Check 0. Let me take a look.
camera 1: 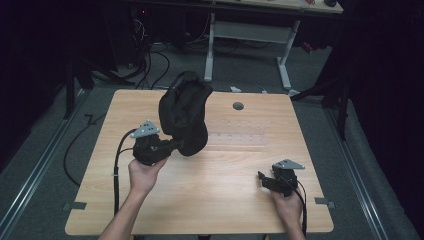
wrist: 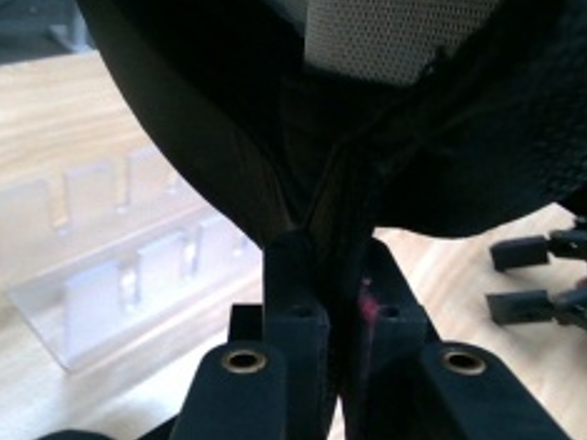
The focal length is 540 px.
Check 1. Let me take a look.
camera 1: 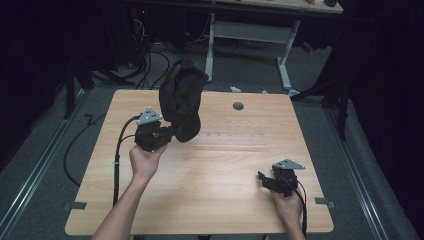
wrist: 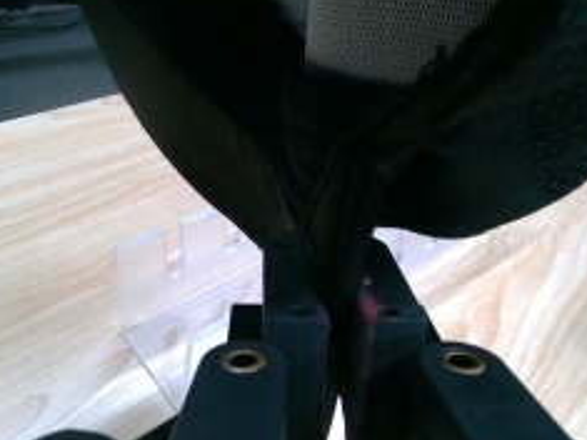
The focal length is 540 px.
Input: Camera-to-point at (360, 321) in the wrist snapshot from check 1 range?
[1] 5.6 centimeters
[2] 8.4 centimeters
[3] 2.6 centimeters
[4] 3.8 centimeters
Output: 2
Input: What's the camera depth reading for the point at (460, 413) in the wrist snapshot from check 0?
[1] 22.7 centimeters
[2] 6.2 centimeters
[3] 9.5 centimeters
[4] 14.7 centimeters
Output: 2
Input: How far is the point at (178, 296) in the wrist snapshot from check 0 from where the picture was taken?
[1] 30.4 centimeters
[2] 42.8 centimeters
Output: 1
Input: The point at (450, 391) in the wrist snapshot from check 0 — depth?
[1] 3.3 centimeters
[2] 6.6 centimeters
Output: 2
